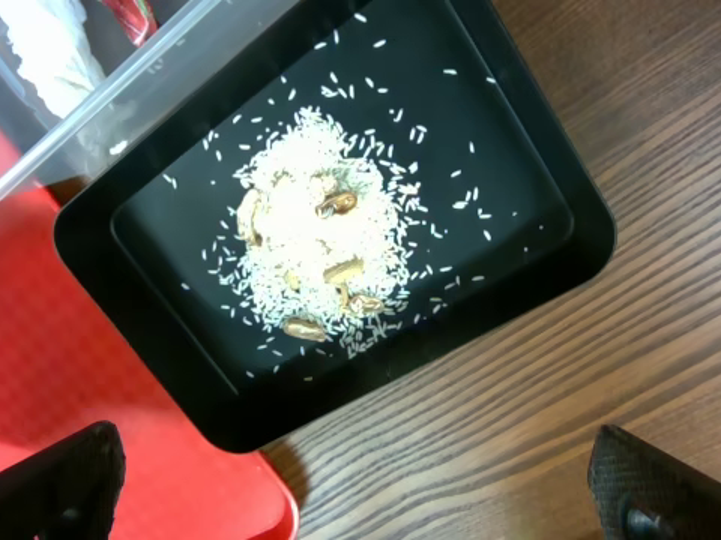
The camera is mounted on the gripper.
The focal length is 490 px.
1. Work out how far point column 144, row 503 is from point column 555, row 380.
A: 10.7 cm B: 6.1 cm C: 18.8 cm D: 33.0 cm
D: 33.0 cm
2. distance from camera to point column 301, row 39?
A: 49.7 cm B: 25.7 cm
B: 25.7 cm
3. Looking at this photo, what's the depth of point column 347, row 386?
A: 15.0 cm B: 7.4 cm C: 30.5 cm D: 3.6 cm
C: 30.5 cm
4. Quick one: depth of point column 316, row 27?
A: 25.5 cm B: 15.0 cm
A: 25.5 cm
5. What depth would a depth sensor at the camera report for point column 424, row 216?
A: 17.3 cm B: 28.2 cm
B: 28.2 cm
